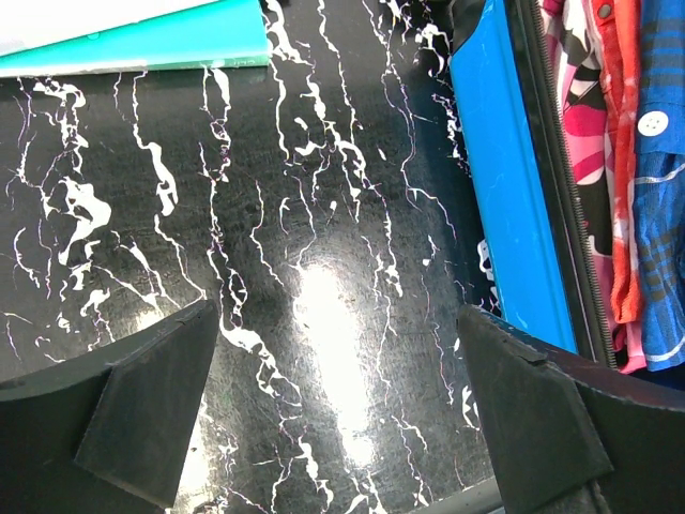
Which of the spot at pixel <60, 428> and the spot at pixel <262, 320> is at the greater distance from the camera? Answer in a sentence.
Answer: I'd go with the spot at pixel <262, 320>.
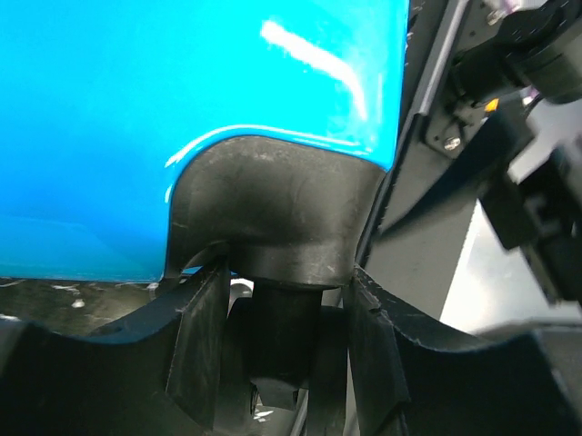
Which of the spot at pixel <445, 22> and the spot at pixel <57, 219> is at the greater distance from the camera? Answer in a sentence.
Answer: I'd go with the spot at pixel <445, 22>.
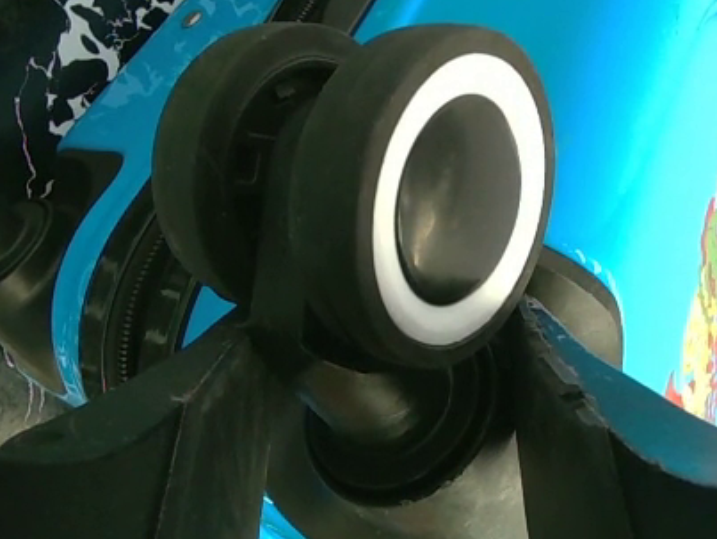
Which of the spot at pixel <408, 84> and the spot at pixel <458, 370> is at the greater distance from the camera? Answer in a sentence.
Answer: I'd go with the spot at pixel <458, 370>.
